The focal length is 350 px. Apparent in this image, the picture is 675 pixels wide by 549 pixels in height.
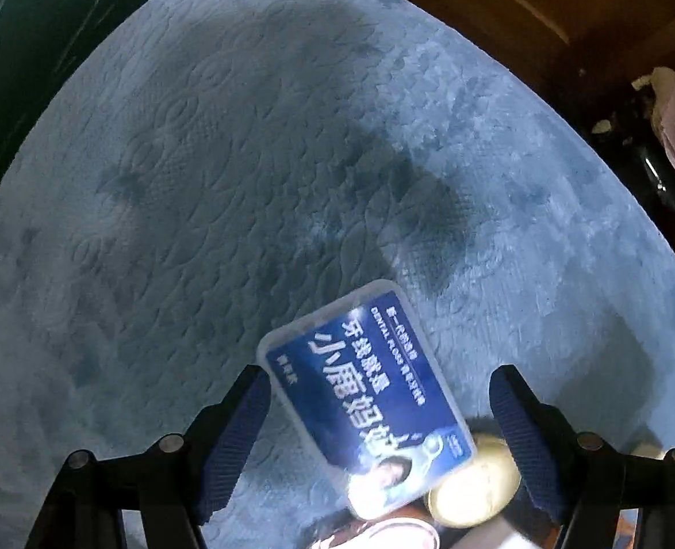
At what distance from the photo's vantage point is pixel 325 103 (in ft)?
0.523

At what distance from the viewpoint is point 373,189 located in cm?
15.8

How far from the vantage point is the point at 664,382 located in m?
0.165

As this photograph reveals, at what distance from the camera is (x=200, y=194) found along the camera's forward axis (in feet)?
0.498

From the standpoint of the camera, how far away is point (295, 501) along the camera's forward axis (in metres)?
0.144

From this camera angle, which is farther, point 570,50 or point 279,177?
point 570,50

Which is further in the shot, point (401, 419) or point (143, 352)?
point (143, 352)

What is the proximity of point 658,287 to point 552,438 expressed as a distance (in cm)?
20.0

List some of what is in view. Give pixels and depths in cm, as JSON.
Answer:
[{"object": "flat blue floss box", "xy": [369, 400], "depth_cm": 12.0}]

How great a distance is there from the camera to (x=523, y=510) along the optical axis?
152 mm

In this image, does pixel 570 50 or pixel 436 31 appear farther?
pixel 570 50

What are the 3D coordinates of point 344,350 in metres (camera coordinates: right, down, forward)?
(0.002, 0.026, 0.121)

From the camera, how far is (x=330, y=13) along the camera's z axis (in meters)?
0.164

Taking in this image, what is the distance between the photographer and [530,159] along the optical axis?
0.167 metres

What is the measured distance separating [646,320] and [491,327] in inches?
5.11

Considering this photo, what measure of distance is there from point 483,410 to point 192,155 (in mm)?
187

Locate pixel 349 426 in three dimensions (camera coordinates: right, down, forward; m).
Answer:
(0.003, 0.054, 0.119)

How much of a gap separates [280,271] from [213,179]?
54 millimetres
